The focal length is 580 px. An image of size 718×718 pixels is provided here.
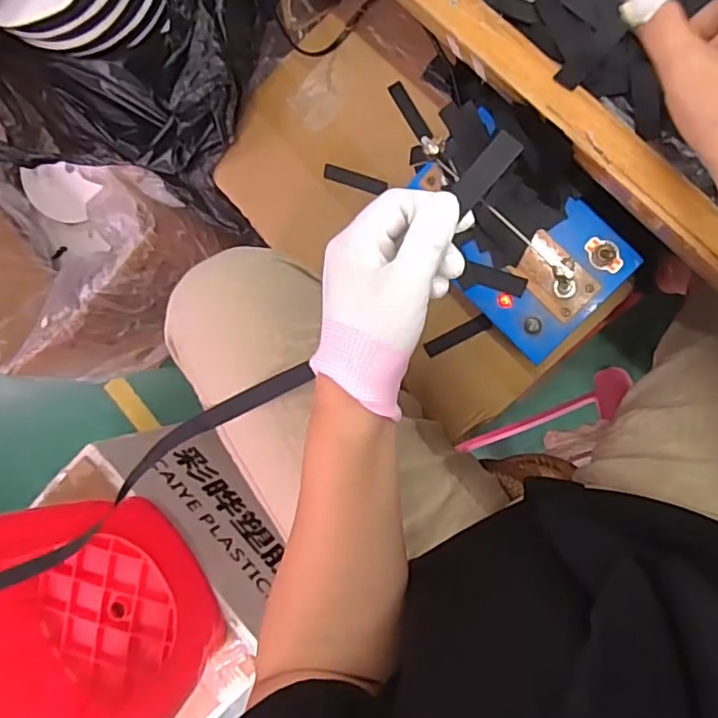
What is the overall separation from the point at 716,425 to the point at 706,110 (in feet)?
0.926

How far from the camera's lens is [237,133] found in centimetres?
63.3

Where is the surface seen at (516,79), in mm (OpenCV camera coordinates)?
(101, -177, 350)

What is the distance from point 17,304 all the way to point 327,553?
862 mm

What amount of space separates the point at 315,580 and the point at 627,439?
0.970 ft

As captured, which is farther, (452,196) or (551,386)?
(551,386)

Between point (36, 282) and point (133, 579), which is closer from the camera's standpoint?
point (133, 579)

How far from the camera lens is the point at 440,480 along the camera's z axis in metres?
0.490

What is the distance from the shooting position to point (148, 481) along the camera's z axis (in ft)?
3.155

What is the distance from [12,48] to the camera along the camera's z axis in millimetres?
662

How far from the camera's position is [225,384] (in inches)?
19.12

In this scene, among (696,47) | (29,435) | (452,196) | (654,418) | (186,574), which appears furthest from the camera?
(29,435)

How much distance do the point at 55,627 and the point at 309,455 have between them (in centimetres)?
81.2

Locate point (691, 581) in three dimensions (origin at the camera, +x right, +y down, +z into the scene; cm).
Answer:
(14.8, 9.8, 24.2)

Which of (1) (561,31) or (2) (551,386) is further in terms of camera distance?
(2) (551,386)

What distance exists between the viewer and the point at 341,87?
0.611 metres

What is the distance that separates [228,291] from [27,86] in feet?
1.389

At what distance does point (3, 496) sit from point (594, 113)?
1576 millimetres

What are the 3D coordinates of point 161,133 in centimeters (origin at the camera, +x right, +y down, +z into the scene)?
(-20.7, -24.5, 65.8)

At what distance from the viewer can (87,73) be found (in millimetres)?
662

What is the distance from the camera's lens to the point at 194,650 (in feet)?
2.612

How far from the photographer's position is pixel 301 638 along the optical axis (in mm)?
346

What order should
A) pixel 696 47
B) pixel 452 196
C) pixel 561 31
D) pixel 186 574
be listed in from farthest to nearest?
pixel 186 574 > pixel 561 31 > pixel 452 196 > pixel 696 47
